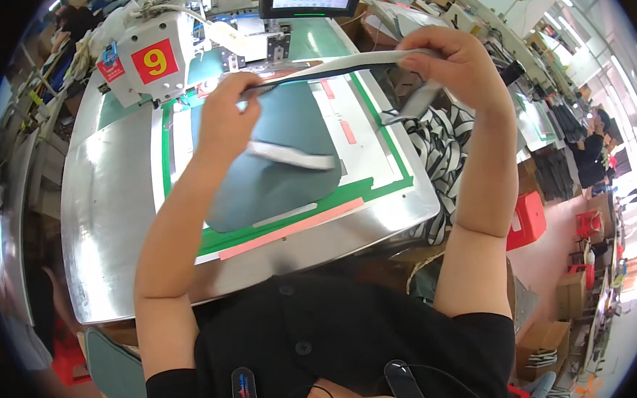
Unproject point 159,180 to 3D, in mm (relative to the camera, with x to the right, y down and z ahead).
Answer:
(-315, -37, 363)

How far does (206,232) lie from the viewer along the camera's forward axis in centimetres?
36.2

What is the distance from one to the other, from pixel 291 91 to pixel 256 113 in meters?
0.258

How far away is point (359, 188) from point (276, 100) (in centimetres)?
25.1

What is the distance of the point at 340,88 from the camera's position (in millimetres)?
500

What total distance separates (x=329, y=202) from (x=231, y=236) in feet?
0.623

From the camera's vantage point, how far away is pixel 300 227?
0.393 m

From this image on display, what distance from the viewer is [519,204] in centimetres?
92.1

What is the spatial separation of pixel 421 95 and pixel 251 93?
0.805 feet

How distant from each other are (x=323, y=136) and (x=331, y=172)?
0.264 feet

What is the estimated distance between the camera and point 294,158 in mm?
412

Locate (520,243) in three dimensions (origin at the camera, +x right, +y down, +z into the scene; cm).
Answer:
(142.4, 31.8, 108.9)

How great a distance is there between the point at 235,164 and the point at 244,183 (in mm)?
39

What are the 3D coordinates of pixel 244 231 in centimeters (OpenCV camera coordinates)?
(-12.8, 5.6, 37.3)

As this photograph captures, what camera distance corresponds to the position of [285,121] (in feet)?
1.406

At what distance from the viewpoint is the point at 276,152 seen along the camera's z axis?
400 millimetres

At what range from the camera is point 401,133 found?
50.1 cm

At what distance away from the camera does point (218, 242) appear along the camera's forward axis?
0.365m
